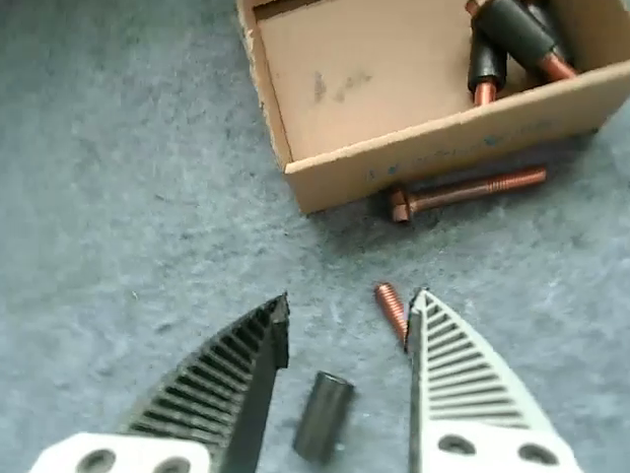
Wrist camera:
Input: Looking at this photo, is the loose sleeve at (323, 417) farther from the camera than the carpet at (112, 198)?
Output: no
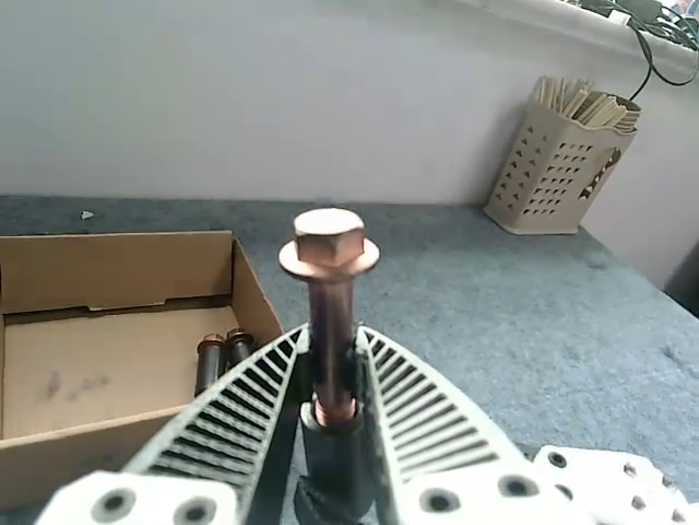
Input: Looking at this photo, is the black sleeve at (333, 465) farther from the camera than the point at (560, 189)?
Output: no
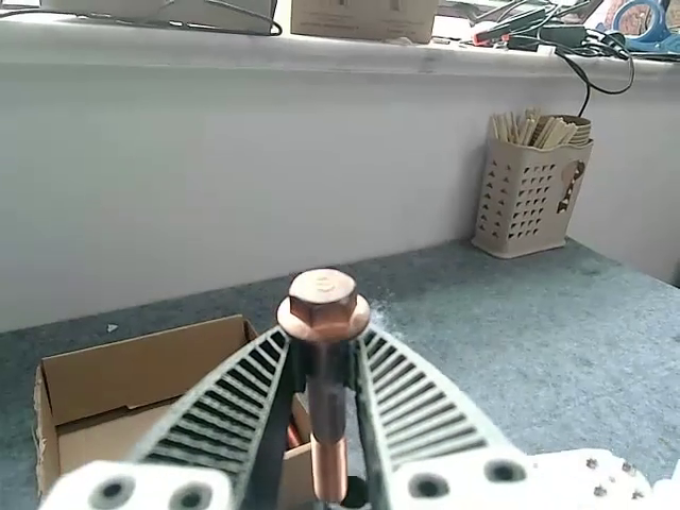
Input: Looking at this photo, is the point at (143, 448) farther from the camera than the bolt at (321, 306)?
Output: no
